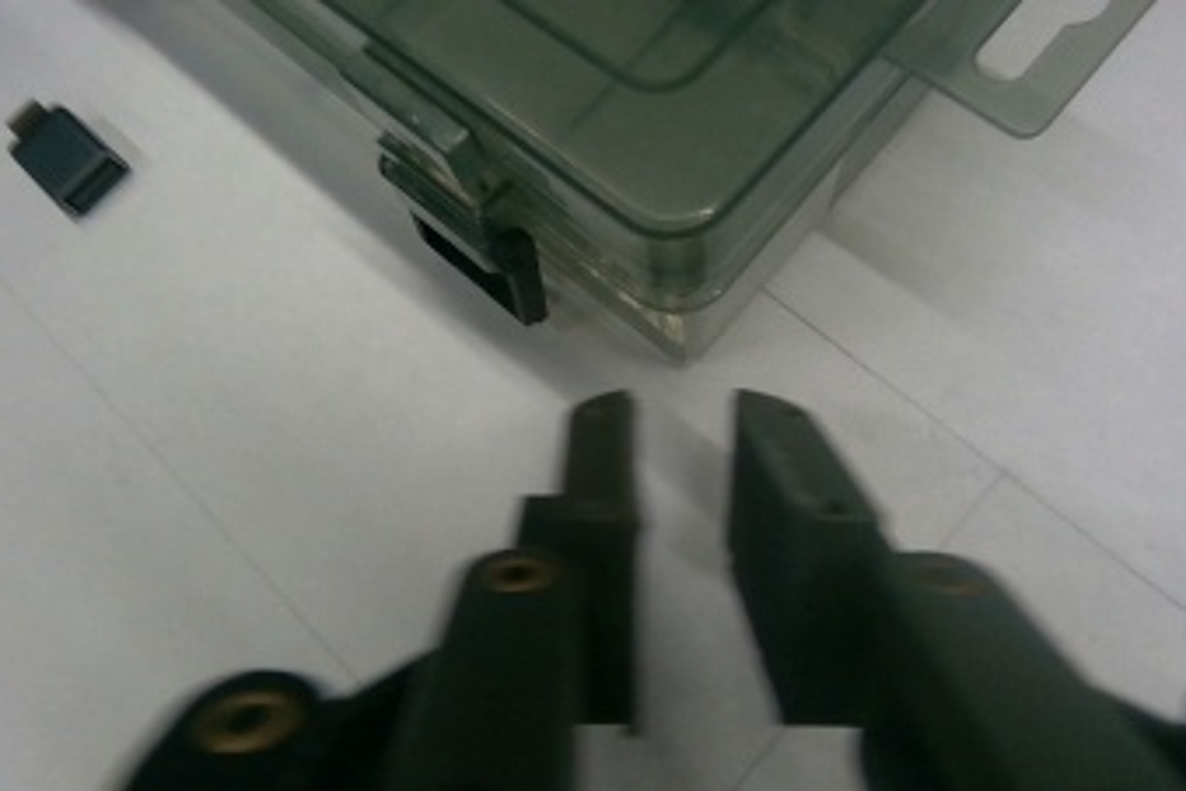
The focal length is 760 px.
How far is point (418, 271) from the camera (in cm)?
13.9
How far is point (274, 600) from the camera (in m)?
0.128
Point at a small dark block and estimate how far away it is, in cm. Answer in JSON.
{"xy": [68, 159], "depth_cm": 14.7}
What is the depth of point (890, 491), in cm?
11.9
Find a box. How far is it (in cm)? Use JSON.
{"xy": [659, 106], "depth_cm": 8.7}
